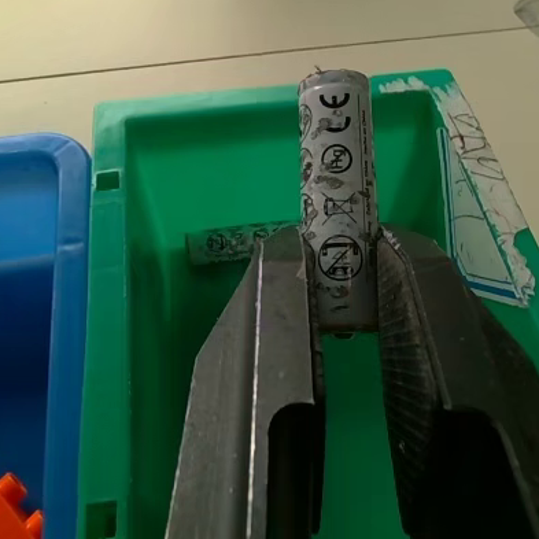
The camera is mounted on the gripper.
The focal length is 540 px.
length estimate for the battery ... 1.9 in
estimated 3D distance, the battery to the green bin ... 2.8 in
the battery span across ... 0.5 in
